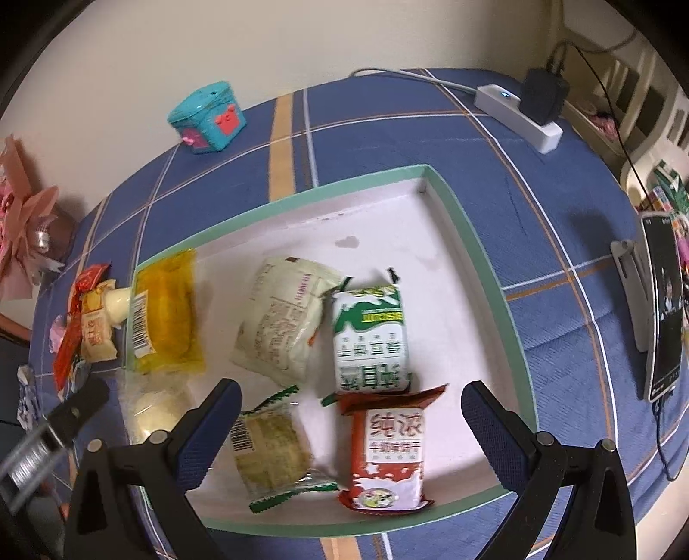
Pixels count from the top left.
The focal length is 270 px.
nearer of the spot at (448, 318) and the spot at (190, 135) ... The spot at (448, 318)
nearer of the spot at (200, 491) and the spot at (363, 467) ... The spot at (363, 467)
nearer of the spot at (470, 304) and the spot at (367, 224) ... The spot at (470, 304)
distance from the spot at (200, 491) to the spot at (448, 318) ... 0.236 metres
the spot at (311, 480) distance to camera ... 0.132 metres
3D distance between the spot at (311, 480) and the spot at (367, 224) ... 0.186 metres
